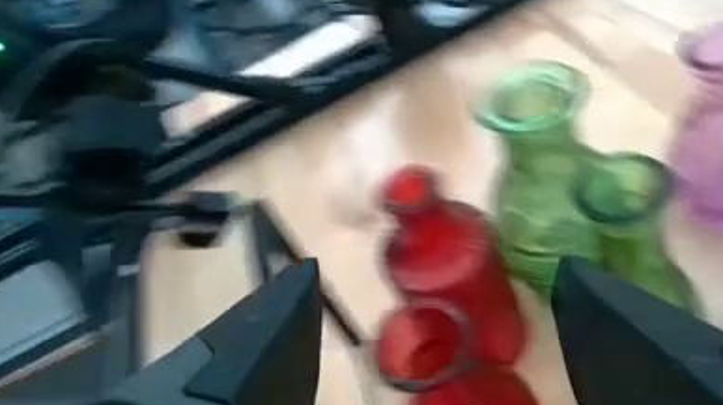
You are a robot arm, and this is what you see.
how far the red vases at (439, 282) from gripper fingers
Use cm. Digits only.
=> 18.0
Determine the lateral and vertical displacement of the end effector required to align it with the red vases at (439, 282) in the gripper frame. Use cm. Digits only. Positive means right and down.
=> (1.9, 8.3)
